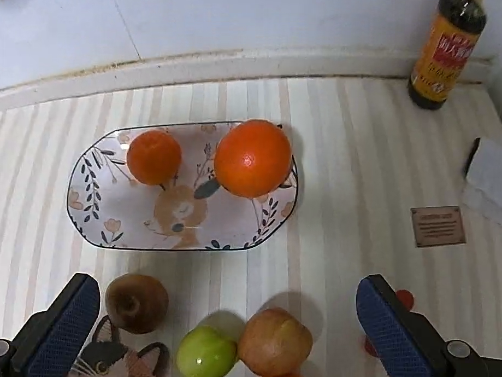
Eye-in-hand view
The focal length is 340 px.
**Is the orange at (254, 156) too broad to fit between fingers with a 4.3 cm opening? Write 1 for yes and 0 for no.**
1

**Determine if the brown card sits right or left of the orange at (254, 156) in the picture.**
Right

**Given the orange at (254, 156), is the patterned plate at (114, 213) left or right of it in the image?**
Left

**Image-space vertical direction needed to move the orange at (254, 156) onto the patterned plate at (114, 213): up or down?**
Down

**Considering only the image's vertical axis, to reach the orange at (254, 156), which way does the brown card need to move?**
Up

